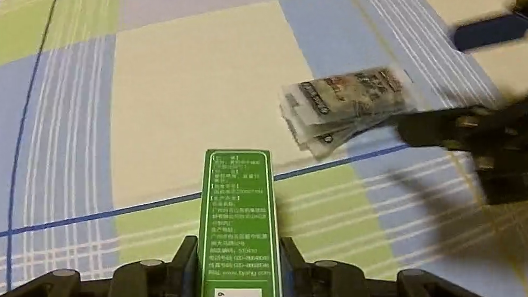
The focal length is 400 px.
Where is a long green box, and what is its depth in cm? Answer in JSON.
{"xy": [240, 296], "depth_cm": 12.6}
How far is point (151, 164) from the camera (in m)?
0.246
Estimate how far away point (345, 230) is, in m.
0.214
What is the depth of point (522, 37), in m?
0.177
